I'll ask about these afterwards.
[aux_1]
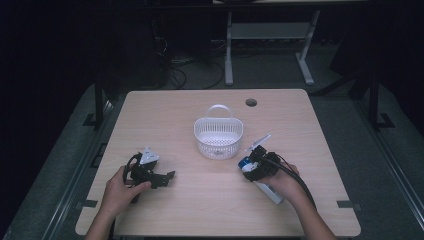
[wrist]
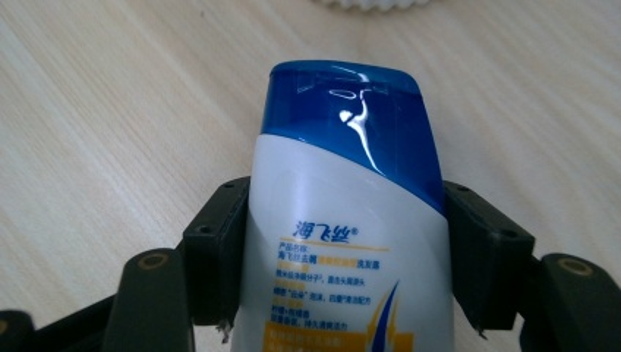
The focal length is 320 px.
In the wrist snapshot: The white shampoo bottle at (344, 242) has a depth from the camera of 2.8 inches.
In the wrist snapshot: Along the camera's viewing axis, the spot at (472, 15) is 5.2 inches out.
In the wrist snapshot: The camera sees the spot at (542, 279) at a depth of 2.5 inches.
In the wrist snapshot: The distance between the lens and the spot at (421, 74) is 5.0 inches.
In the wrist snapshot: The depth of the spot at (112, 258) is 4.5 inches.
